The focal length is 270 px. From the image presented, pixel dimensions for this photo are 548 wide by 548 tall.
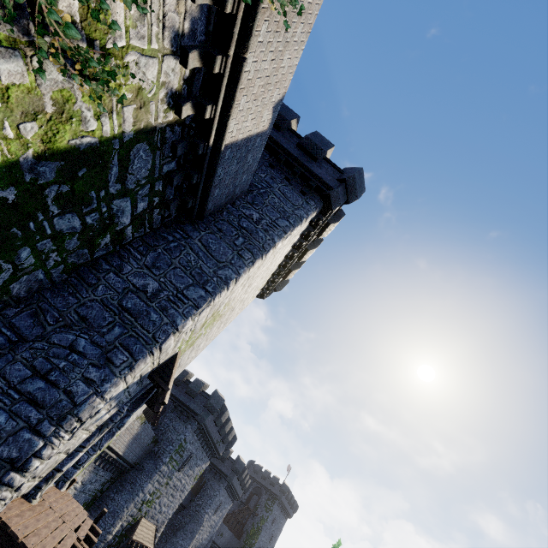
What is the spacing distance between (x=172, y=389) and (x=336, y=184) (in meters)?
28.0

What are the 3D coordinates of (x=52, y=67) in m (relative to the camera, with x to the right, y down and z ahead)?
(-3.08, -2.88, 3.81)

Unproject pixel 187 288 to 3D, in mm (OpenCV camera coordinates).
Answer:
(-2602, 449, 8203)

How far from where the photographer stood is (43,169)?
15.4 feet

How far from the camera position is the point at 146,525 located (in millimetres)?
25859

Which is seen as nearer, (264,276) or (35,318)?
(35,318)

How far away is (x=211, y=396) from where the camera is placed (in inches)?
1166

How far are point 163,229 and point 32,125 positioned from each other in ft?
16.2

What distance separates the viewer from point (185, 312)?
7.86 metres

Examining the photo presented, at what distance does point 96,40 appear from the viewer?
3.99 meters

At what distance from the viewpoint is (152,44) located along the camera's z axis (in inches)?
183

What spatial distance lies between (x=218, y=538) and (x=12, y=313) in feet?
200

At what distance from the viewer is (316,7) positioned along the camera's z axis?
21.5 ft

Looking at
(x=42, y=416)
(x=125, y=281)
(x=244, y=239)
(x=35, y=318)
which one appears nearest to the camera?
(x=42, y=416)

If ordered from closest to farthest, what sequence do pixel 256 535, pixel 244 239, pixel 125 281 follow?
1. pixel 125 281
2. pixel 244 239
3. pixel 256 535

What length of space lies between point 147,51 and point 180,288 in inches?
216

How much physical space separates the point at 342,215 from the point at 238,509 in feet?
222

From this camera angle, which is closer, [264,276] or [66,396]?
[66,396]

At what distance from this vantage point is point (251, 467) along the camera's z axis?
6650 centimetres

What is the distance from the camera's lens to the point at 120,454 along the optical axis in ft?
67.2

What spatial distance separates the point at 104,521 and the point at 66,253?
2655 centimetres

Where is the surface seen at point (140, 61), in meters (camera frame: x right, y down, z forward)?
(-2.29, -3.65, 4.70)

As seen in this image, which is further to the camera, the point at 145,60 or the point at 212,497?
the point at 212,497
